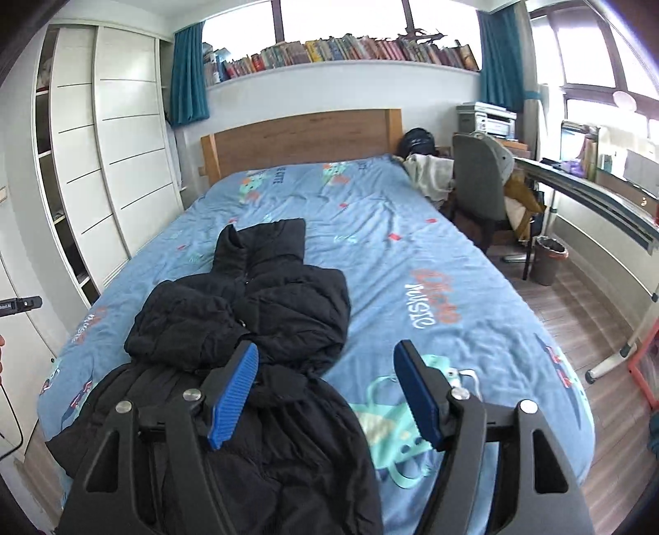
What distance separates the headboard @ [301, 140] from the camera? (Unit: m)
1.68 m
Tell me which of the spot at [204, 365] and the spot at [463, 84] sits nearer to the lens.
The spot at [204, 365]
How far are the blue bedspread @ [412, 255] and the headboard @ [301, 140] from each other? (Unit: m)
1.43 m
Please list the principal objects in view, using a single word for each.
Bed, jacket, headboard, wardrobe, books, curtains, windows, chair, desk, bin, printer, gripper.
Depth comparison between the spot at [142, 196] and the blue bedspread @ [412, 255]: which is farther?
The spot at [142, 196]
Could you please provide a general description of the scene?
The photograph shows a bright bedroom in which a black padded jacket lies spread out on a bed with patterned bedding. A wardrobe stands on the left, a row of books lines the ledge beneath the windows, and a desk with a chair is on the right. Two dark gripper arms with blue pads extend into the foreground.
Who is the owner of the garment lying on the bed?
The owner of the garment cannot be determined from the photograph.
